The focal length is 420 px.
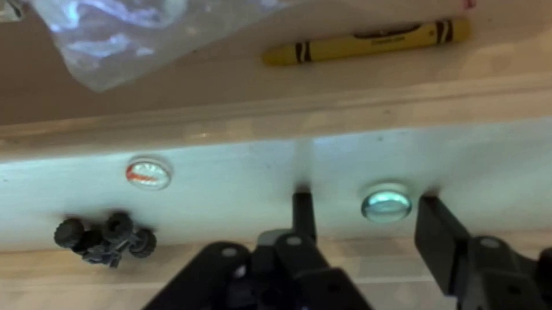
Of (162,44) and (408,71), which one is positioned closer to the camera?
(162,44)

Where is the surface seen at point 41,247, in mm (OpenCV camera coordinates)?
(-123, 49, 224)

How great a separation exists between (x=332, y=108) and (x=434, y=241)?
2.27 inches

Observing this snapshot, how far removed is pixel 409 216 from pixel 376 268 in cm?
3.2

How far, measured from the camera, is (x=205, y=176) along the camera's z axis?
157 mm

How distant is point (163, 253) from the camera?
0.699ft

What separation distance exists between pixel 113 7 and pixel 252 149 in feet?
0.206

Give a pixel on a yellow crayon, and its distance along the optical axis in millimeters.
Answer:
[366,43], 185 millimeters

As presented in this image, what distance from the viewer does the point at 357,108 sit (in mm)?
138

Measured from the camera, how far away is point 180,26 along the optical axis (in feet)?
0.332

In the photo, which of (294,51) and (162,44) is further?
(294,51)

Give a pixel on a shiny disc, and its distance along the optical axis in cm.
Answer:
[386, 204], 15.9 cm

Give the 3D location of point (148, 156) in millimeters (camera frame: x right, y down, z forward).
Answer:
(-44, 1, 149)

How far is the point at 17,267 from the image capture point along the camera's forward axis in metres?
0.228

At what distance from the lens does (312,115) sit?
0.140 m

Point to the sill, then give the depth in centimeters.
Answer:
[236,195], 16.8 centimeters

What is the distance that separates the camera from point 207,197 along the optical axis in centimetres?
17.0

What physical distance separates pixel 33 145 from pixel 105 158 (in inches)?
1.16

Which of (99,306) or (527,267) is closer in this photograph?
(527,267)

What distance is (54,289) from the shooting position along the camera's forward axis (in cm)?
21.9
